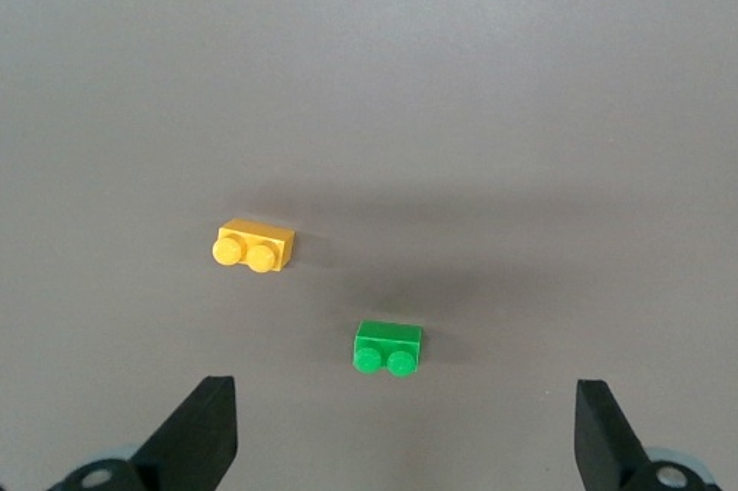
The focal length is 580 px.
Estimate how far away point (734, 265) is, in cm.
57.9
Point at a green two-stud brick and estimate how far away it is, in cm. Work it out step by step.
Pixel: (386, 345)
Edges: (354, 344), (419, 352)
Apparent size = sqrt((419 - 354)**2 + (352 - 344)**2) = 65 px
Actual size ~ 6.3 cm
Depth = focal length * actual size / apparent size = 580 * 6.3 / 65 = 56.2 cm
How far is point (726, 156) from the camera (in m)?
0.560
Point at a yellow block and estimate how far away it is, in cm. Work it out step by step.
Pixel: (259, 246)
Edges: (217, 239), (290, 253)
Apparent size = sqrt((290 - 217)**2 + (253 - 239)**2) = 74 px
Actual size ~ 6.7 cm
Depth = focal length * actual size / apparent size = 580 * 6.7 / 74 = 52.5 cm
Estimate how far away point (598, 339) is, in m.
0.595
